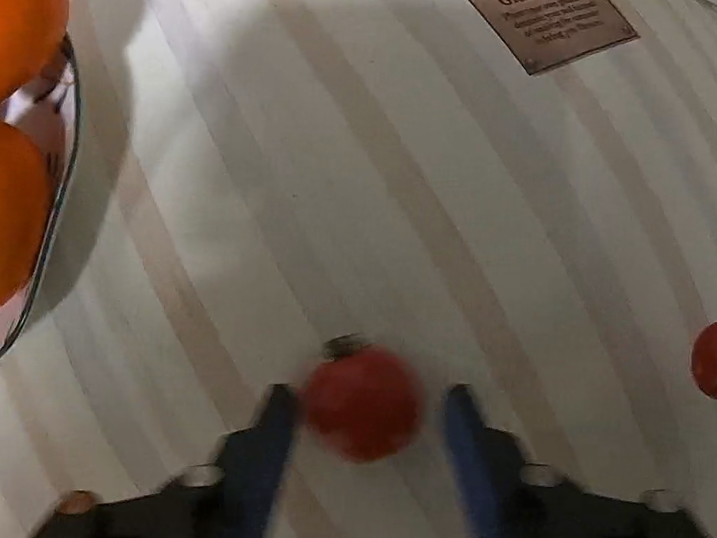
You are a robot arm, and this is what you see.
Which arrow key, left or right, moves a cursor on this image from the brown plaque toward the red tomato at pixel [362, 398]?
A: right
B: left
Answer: B
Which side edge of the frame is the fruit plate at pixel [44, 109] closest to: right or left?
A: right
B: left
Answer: B
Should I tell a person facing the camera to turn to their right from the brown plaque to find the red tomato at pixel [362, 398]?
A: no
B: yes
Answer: B
